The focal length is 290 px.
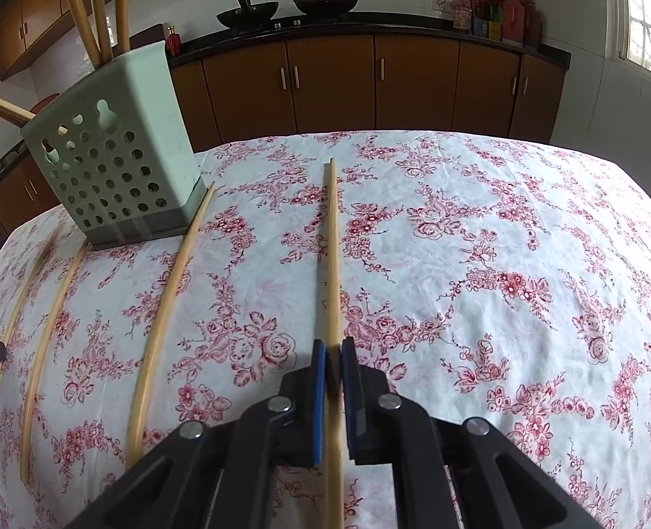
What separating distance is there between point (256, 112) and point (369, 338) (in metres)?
1.305

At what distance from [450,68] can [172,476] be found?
4.947 ft

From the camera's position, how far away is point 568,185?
0.226 meters

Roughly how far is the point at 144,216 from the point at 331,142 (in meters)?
0.198

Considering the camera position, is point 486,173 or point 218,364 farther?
point 486,173

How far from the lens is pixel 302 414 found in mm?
77

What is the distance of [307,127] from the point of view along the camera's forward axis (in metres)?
1.244

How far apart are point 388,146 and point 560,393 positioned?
259mm

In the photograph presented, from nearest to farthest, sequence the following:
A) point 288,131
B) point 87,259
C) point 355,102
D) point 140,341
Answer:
point 140,341 < point 87,259 < point 355,102 < point 288,131

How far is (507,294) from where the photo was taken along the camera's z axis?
5.54 inches

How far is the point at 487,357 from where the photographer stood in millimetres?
117

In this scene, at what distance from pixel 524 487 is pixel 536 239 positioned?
0.186 meters

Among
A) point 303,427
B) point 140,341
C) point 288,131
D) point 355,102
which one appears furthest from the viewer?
point 288,131

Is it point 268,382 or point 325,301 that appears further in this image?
point 325,301

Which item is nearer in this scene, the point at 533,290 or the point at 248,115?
the point at 533,290

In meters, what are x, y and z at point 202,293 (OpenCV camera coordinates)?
(-0.074, 0.017, 0.158)

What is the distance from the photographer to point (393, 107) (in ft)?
3.872

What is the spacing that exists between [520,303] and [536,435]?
7.6 cm

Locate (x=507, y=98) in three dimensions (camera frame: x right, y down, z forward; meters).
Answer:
(0.944, -0.893, 1.088)

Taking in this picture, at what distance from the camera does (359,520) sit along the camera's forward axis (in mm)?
76

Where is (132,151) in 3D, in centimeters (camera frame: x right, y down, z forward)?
(-12.6, -7.6, 14.5)

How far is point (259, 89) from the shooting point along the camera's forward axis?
107.3cm

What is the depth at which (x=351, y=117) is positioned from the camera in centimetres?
122.0
